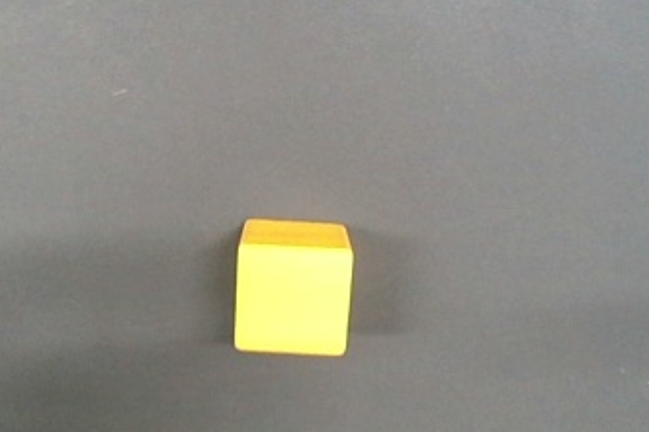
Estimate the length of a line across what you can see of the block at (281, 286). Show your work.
Real span ≈ 5.4 cm
Edge pixels: (232, 284), (355, 291)
Span in the image = sqrt((355 - 232)^2 + (291 - 284)^2) = 123 px
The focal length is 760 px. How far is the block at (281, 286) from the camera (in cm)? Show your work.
Distance = focal length * real span / span in the image = 760 * 5.4 / 123 = 33.4 cm
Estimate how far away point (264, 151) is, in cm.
37.1
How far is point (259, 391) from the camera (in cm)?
39.9
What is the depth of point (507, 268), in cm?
38.0
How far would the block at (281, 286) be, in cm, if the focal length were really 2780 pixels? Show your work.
Distance = focal length * real span / span in the image = 2780 * 5.4 / 123 = 122.0 cm
